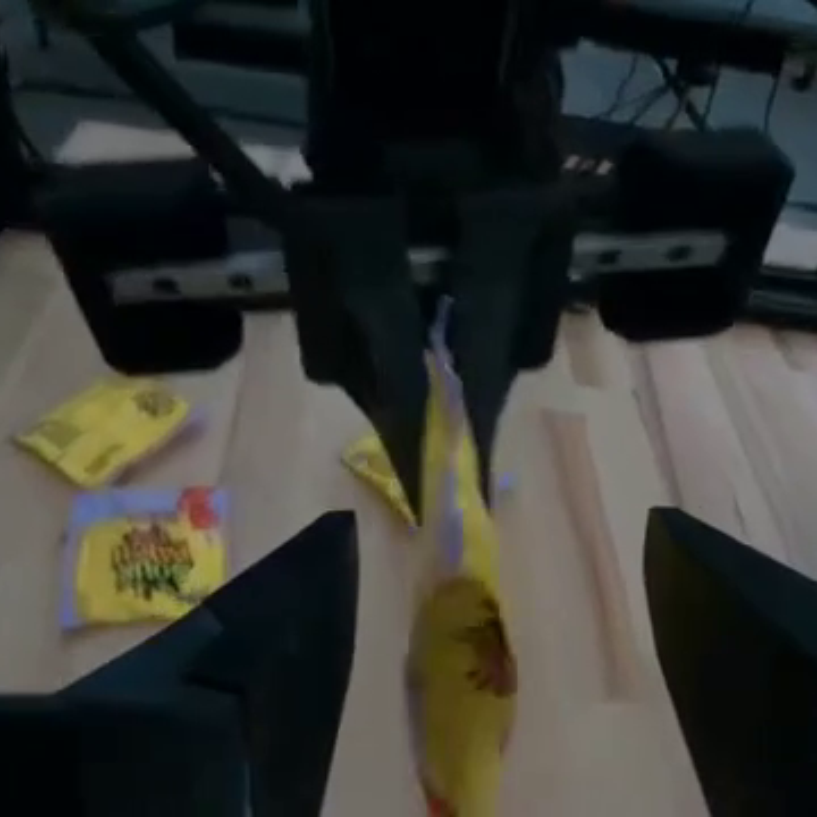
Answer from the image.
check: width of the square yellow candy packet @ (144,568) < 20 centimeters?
Yes
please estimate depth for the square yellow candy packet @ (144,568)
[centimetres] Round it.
Its depth is about 36 centimeters.
